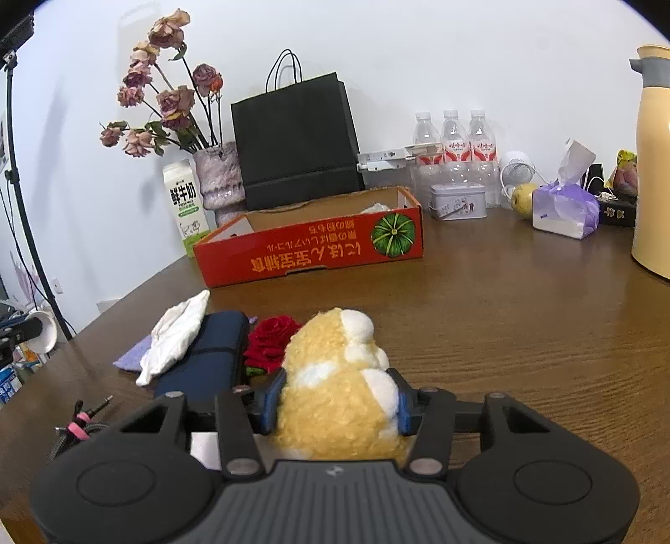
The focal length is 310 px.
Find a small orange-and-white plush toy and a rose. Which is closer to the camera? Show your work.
Small orange-and-white plush toy: at (338, 409), depth ~ 9.5 cm
Rose: at (271, 337), depth ~ 22.7 cm
Compare the depths: 9.5 < 22.7
Closer: small orange-and-white plush toy
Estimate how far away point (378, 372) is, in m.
0.109
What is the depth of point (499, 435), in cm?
6.4
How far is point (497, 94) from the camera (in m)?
0.514
